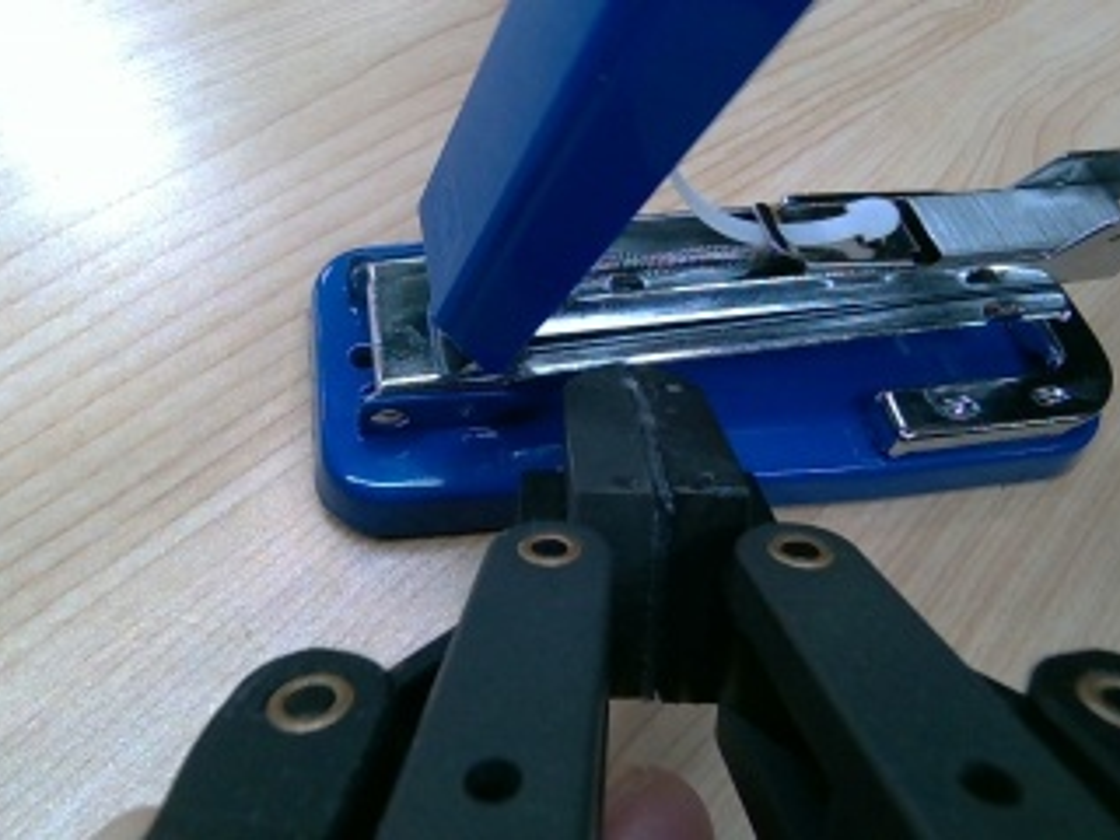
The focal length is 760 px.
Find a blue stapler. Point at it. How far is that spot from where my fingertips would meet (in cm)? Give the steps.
Where the fingertips would meet: pixel (617, 433), depth ≈ 11.2 cm
Blue stapler: pixel (866, 320), depth ≈ 11.7 cm
Ahead = object depth − fingertip depth = 11.7 − 11.2 = 0.5 cm
Right of the fingertips ≈ 3.9 cm
Down from the fingertips ≈ -1.7 cm
Straight-line distance = √(ahead² + right² + down²) = √(0.5² + 3.9² + (-1.7)²) = 4.3 cm
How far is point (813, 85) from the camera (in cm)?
19.2
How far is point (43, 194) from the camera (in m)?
0.139
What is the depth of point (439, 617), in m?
0.106
